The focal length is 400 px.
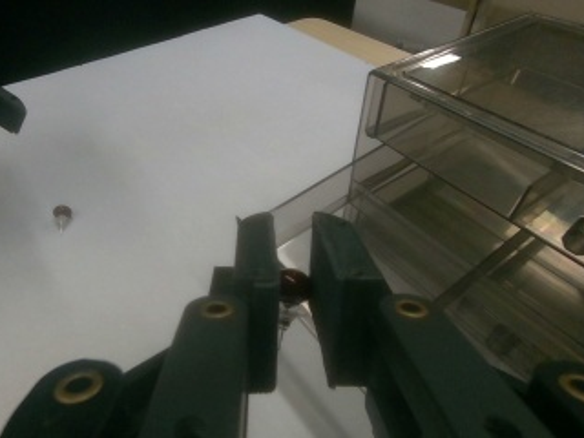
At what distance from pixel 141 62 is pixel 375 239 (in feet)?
1.137

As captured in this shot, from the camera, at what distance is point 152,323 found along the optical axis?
206 mm

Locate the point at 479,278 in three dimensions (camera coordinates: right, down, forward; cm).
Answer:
(8.4, 2.7, 18.8)

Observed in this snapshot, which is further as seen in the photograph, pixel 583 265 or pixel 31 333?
pixel 31 333

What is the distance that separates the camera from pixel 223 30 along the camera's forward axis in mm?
500

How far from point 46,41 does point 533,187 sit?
2.299 feet

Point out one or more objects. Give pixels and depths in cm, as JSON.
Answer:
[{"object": "box", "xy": [510, 137], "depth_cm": 15.0}, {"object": "small dark red bead", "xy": [294, 283], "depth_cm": 9.5}]

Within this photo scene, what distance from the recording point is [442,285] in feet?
0.679

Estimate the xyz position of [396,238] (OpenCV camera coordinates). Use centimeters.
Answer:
(5.6, 1.0, 21.8)

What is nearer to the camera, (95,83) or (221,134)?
(221,134)

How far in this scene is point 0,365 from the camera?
0.185 meters

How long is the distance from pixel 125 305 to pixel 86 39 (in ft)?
1.898

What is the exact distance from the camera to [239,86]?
396mm

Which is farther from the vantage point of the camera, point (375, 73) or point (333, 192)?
point (333, 192)

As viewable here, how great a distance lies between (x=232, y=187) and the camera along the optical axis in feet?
0.938

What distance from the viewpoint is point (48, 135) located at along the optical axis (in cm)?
32.7

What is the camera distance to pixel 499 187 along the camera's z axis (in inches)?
6.38

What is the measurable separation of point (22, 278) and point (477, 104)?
254 mm
